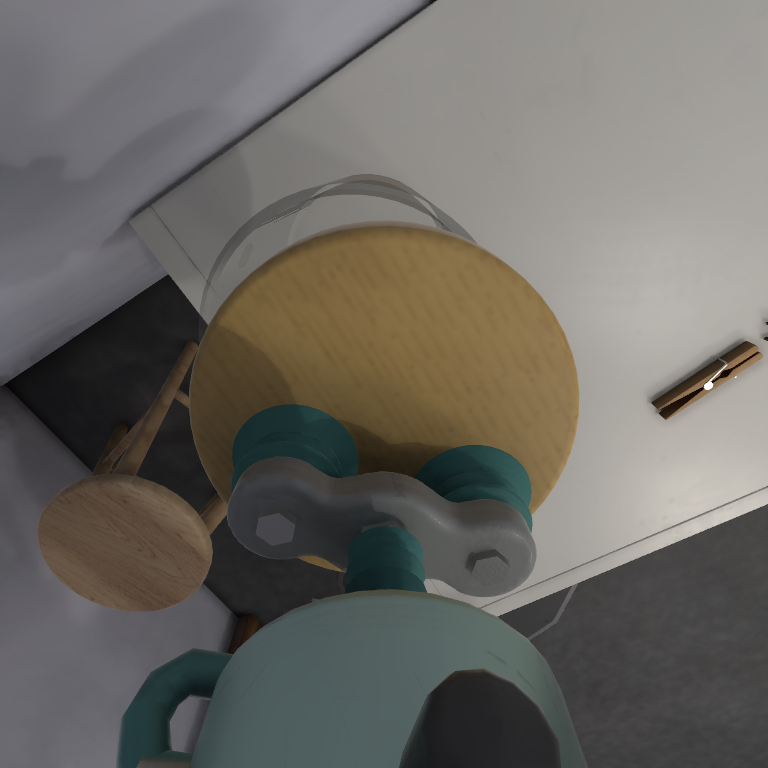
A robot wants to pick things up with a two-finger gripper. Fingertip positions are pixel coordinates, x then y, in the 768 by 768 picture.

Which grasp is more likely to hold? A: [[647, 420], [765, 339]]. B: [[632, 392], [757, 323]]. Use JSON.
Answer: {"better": "A", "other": "slips"}

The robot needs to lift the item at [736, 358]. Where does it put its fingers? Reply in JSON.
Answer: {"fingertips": [[691, 361], [713, 396]]}

